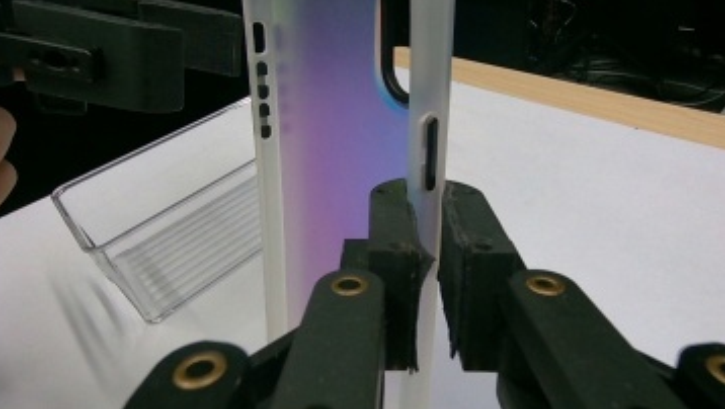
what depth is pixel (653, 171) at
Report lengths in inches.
13.1 inches
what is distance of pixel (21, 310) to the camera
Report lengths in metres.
0.338 metres
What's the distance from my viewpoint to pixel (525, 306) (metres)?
0.064 metres
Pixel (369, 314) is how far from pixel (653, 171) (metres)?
0.355 metres
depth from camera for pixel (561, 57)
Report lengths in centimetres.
179.4 centimetres
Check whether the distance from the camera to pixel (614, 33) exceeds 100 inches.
No
